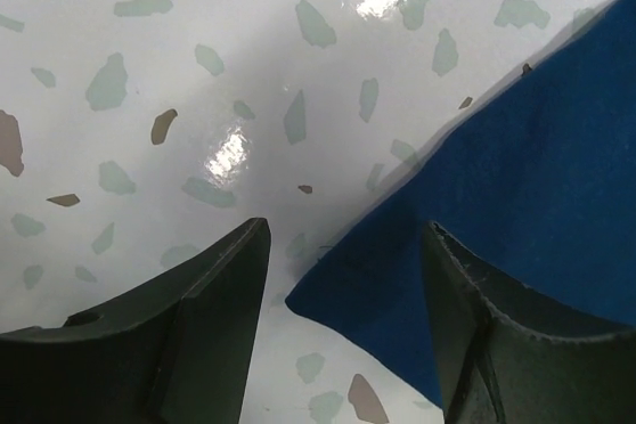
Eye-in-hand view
- how far sideways is the navy cloth located at x=581, y=184 from the tool tip
I need it in cm. Count left as positive.
= -8.9
- What's the camera's distance to the navy cloth located at x=581, y=184? I need it in cm.
= 16.7
